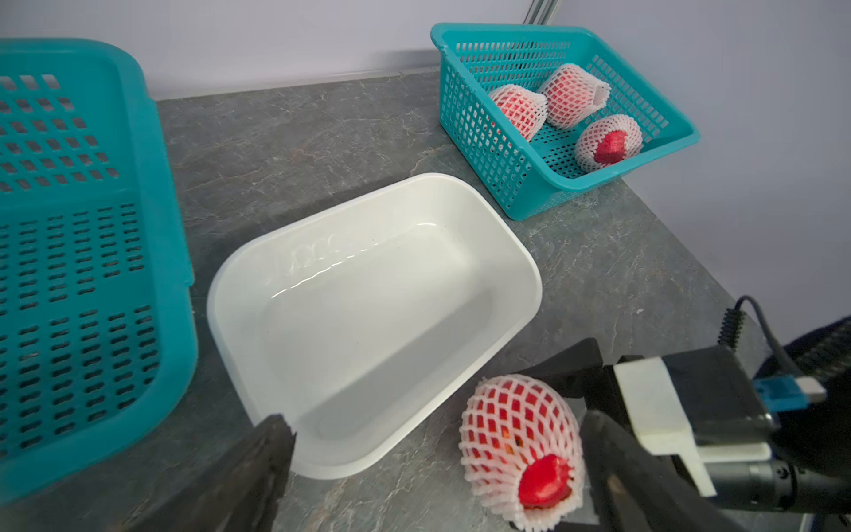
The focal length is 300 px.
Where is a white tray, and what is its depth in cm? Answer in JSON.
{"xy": [361, 307], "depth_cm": 28.1}
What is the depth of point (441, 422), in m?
0.255
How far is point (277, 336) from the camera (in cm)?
25.0
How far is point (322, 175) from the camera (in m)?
0.344
